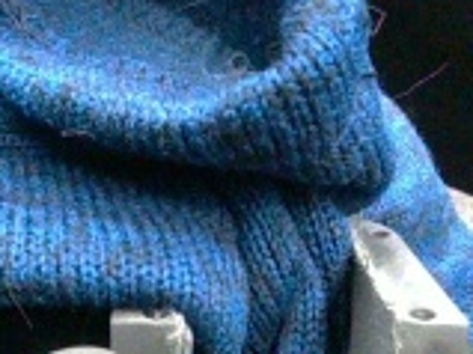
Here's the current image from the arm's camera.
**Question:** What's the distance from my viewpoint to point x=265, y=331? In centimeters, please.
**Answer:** around 8.7 cm

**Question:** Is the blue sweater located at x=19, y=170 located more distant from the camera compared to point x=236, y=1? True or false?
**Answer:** false

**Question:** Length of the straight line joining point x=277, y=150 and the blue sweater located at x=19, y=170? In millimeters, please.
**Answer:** around 33 mm

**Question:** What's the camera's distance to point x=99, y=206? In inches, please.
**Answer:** around 3.2 in

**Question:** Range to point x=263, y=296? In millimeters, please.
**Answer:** around 87 mm

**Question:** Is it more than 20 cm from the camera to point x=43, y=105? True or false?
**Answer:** false

